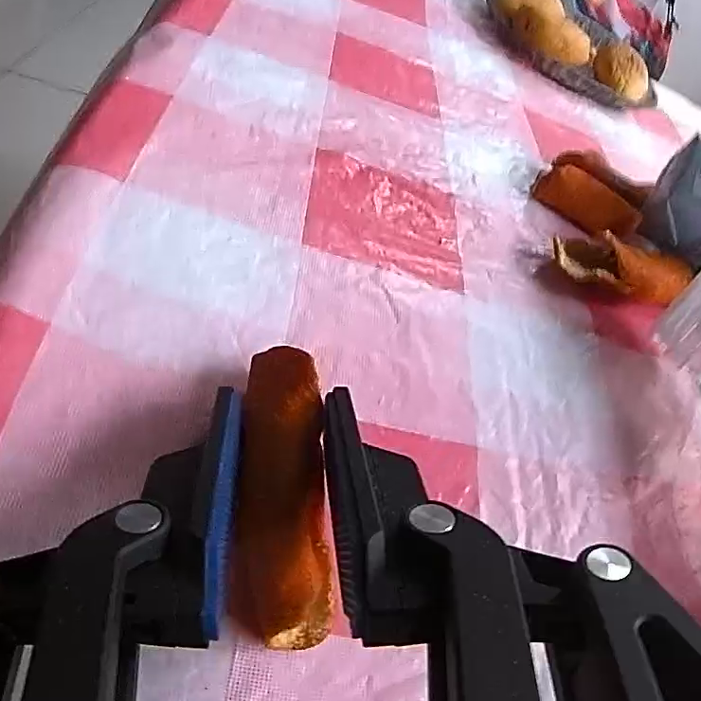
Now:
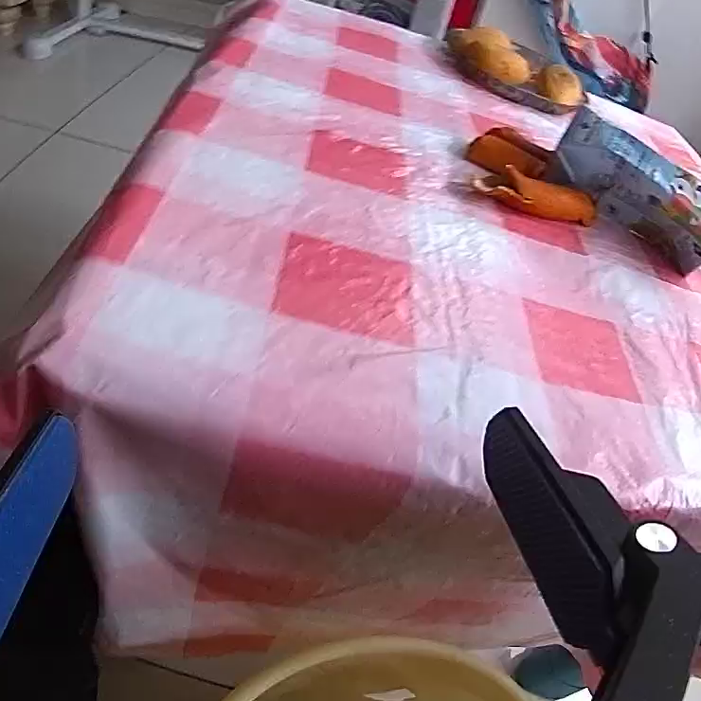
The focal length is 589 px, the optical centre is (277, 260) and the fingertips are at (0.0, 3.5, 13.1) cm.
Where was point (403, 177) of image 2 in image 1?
[451, 236]
